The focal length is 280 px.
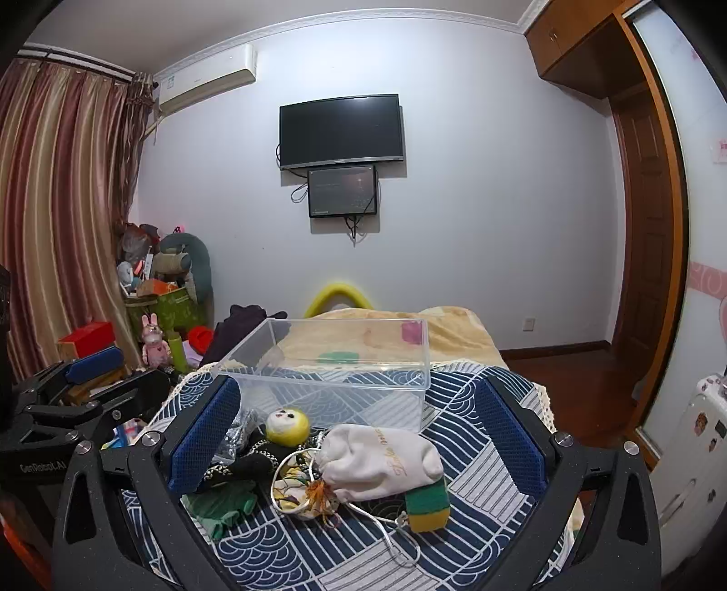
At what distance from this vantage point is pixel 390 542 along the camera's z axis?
6.73 inches

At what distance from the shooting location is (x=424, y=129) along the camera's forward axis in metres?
1.412

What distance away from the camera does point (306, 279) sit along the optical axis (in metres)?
1.736

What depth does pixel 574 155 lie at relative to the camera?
51.09 inches

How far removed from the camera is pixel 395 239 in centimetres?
161.5

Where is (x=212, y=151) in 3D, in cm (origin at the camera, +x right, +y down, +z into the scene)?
(-98.0, -103.7, 155.2)

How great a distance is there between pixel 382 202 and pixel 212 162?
47.22 inches

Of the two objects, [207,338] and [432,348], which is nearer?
[432,348]

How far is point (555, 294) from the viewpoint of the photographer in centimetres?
158.6

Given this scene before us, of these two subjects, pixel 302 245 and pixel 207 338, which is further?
pixel 302 245

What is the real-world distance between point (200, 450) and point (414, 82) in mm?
1930

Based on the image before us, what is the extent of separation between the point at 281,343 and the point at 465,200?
1466 millimetres

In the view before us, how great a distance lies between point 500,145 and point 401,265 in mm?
1010

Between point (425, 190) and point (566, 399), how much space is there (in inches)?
59.79

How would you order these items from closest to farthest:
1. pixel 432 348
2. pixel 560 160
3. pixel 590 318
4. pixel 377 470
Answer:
pixel 377 470
pixel 432 348
pixel 560 160
pixel 590 318

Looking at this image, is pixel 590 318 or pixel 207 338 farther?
pixel 590 318

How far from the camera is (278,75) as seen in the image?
137.3 centimetres

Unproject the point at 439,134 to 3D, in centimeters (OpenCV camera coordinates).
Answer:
(49.9, -99.8, 141.0)

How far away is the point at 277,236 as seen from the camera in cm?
167.9

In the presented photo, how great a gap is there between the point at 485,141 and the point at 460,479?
5.828ft

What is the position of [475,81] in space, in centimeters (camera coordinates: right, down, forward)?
(76.9, -141.6, 126.8)

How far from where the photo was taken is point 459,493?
0.208 metres

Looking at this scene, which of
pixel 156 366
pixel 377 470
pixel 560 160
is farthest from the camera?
pixel 560 160
